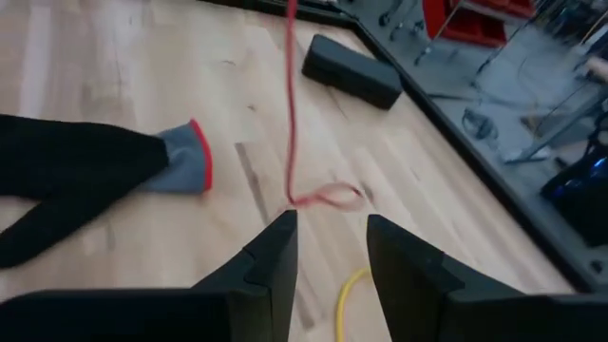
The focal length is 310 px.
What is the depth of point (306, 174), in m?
0.338
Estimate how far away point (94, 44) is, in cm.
34.9
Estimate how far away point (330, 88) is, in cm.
47.6
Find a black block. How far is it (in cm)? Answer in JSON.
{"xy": [353, 69], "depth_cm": 46.1}
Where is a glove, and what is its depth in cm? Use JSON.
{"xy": [90, 176], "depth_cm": 23.4}
